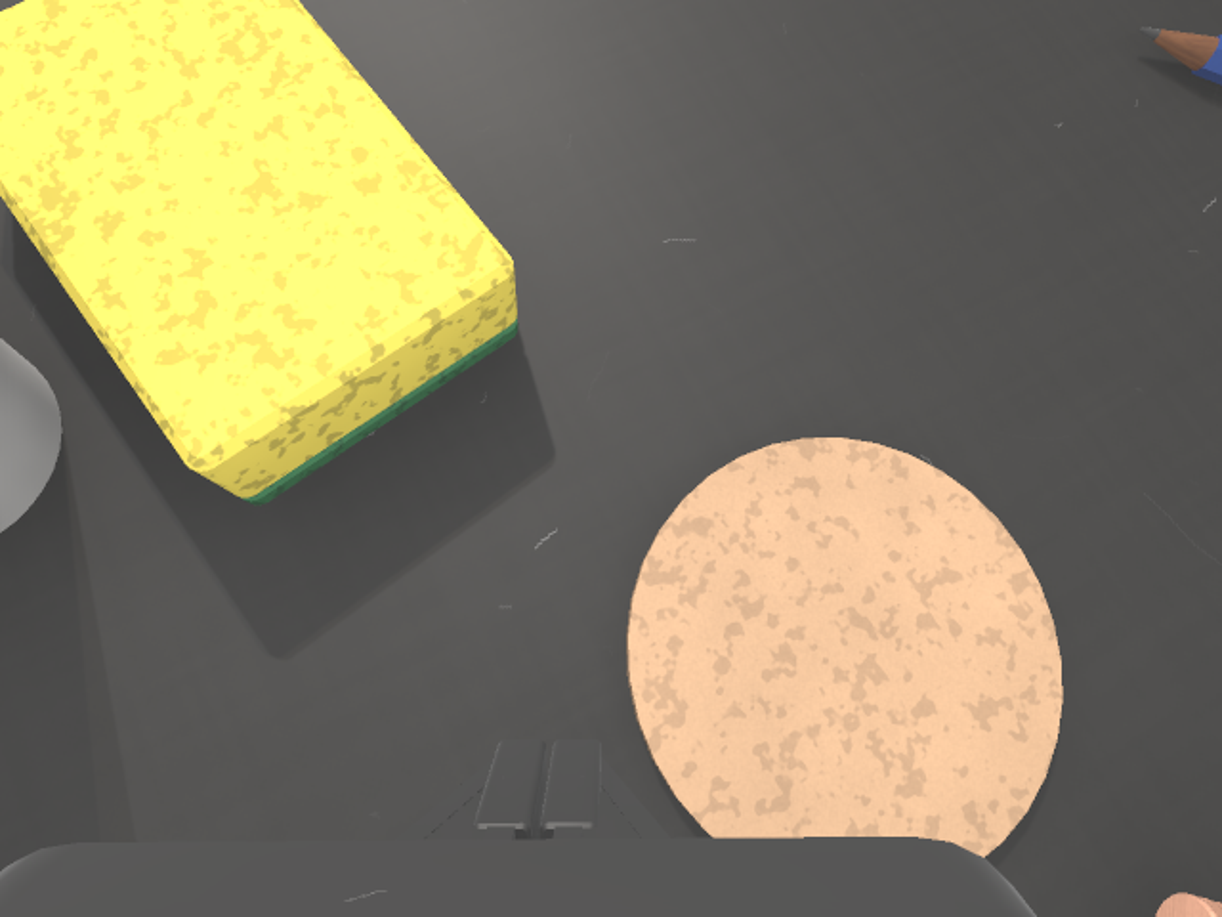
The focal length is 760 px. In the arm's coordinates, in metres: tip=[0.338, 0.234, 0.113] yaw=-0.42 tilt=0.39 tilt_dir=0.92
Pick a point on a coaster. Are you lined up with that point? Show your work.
Coaster: pixel (842, 652)
Going straight down, the gripper lands at: (549, 770)
Gap right in the picture ≈ 0.060 m
Gap up in the picture ≈ 0.022 m
Picture right, in the arm's axes = (cos(yaw), sin(yaw)) = (cos(-0.42), sin(-0.42)) = (0.913, -0.408)
Picture up, in the arm's axes = (-sin(yaw), cos(yaw)) = (0.408, 0.913)
Move = gap right × picture right + gap up × picture up = 0.060 × (0.913, -0.408) + 0.022 × (0.408, 0.913) = (0.064, -0.004) m
New position = tip + move = (0.338, 0.234) + (0.064, -0.004) = (0.402, 0.230) m
Length of the move = √(0.064² + (-0.004)²) = 0.064 m
Lined up (within 0.02 m)? 0.064 ≥ 0.02, so no
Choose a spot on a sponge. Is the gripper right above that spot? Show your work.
Sponge: pixel (241, 226)
Going straight down, the gripper lands at: (549, 770)
Gap right in the picture ≈ -0.059 m
Gap up in the picture ≈ 0.100 m
Picture right, in the arm's axes = (cos(yaw), sin(yaw)) = (cos(-0.42), sin(-0.42)) = (0.913, -0.408)
Picture up, in the arm's axes = (-sin(yaw), cos(yaw)) = (0.408, 0.913)
Move = gap right × picture right + gap up × picture up = -0.059 × (0.913, -0.408) + 0.100 × (0.408, 0.913) = (-0.013, 0.115) m
New position = tip + move = (0.338, 0.234) + (-0.013, 0.115) = (0.325, 0.349) m
Length of the move = √((-0.013)² + 0.115²) = 0.116 m
Lined up (within 0.02 m)? 0.116 ≥ 0.02, so no
